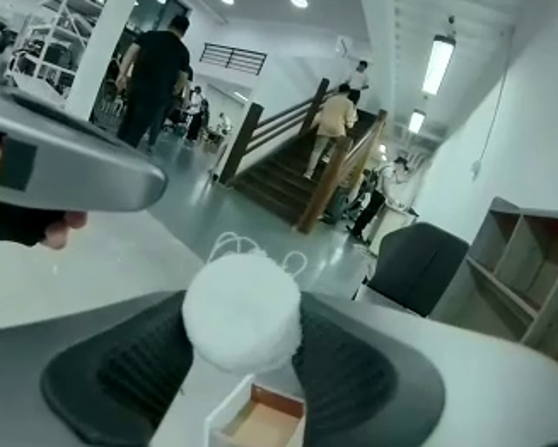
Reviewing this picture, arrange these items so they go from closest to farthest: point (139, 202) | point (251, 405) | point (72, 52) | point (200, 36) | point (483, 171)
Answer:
point (139, 202) → point (251, 405) → point (483, 171) → point (72, 52) → point (200, 36)

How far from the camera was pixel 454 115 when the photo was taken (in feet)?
11.377

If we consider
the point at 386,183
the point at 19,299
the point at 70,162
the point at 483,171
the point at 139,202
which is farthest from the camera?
the point at 386,183

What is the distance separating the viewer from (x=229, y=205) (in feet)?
9.418

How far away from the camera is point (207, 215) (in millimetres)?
2291

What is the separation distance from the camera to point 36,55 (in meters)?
1.924

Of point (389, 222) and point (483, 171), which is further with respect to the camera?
point (389, 222)

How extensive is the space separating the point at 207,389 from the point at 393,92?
14.399 feet

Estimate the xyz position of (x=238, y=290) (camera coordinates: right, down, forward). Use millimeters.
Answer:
(-14, 24, 90)

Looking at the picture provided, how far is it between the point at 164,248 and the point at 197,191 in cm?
119.9

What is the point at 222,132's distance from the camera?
5.298m

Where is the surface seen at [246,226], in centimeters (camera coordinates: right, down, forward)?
(-31.9, 3.0, 255.3)

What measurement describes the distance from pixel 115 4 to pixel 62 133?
3.301 metres

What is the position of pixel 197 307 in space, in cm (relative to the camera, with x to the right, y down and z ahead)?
(-2.8, 3.0, 8.7)

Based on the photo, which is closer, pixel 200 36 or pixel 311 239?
pixel 311 239

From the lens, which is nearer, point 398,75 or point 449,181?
point 449,181

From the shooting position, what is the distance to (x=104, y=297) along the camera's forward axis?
49.15 inches

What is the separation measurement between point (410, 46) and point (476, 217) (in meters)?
2.203

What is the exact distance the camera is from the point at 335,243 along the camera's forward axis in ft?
11.206

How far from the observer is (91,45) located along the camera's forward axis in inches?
73.88

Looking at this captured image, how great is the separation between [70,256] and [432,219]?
318.3 centimetres

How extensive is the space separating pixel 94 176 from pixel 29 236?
76 mm

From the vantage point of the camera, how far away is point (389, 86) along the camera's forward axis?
337.6 centimetres
